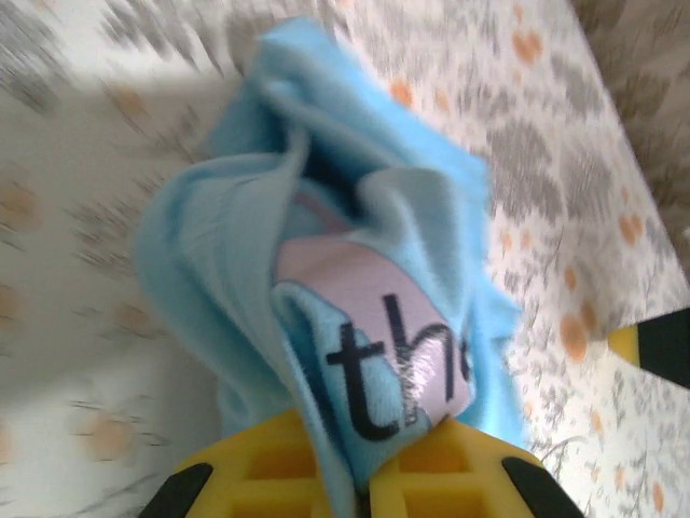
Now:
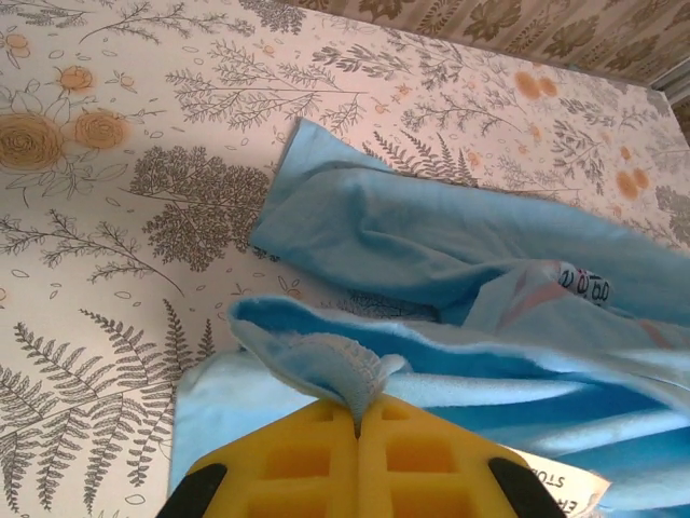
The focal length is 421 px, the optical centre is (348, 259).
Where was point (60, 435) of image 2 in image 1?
out of view
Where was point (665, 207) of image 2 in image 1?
[560, 77]
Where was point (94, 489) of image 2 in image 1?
out of view
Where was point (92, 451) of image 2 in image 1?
out of view
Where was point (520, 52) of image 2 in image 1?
out of view
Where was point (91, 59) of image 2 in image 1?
out of view
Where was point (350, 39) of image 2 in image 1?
out of view
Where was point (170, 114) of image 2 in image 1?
out of view
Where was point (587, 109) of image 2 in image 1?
out of view
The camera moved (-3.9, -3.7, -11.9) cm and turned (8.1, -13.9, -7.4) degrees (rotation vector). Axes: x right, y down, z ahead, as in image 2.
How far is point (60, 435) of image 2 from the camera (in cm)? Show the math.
In image 1: out of view, so can't triangulate
Depth ≈ 21.2 cm
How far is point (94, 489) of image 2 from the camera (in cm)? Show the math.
In image 1: out of view, so can't triangulate
Depth ≈ 21.1 cm
